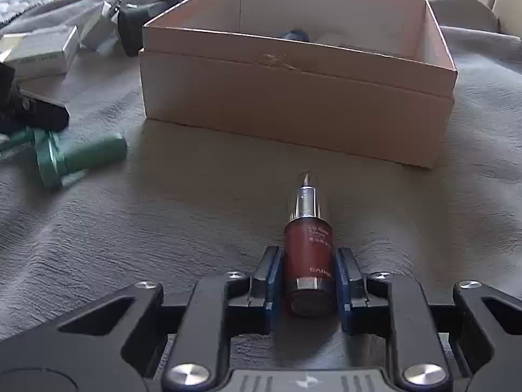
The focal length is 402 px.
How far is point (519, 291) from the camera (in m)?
0.160
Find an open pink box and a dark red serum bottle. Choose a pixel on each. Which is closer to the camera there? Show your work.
Open pink box: at (296, 88), depth: about 23.4 cm
Dark red serum bottle: at (307, 245), depth: about 13.8 cm
Comparison: 13.8 < 23.4
Answer: dark red serum bottle
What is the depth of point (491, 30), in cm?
54.2
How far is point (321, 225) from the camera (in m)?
0.150
